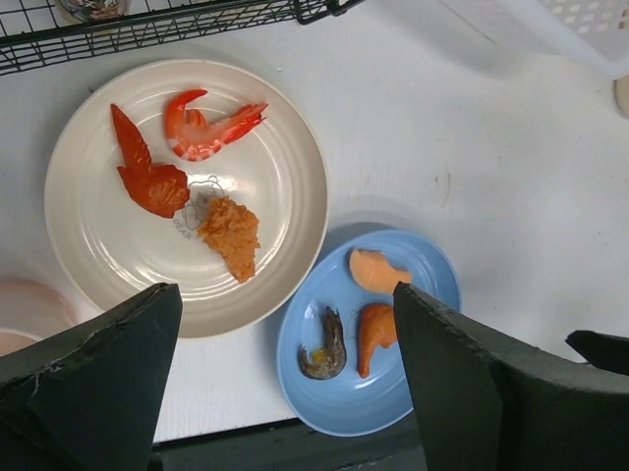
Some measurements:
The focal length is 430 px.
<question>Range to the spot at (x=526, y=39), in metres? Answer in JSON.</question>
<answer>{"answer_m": 0.34}</answer>
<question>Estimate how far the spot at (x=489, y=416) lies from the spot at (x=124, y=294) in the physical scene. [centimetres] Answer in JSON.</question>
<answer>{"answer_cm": 27}</answer>
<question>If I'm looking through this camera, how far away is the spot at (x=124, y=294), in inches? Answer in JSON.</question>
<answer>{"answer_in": 12}</answer>
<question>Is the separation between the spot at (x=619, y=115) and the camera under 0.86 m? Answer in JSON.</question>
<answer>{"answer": true}</answer>
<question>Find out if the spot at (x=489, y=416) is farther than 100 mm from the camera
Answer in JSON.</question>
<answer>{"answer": false}</answer>
